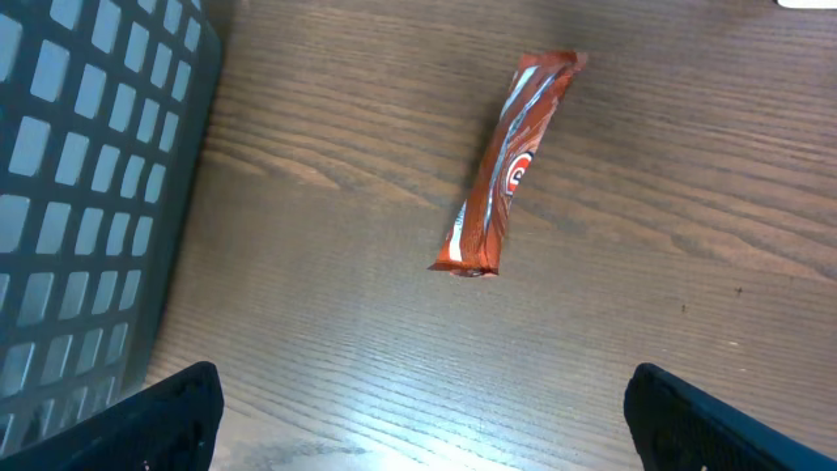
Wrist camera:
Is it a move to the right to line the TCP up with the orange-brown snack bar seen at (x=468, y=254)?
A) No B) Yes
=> B
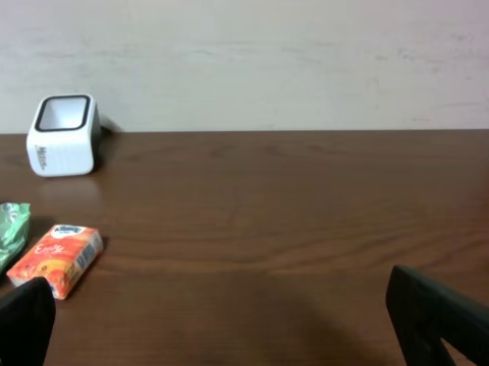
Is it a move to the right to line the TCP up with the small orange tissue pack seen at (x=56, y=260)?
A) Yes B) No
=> B
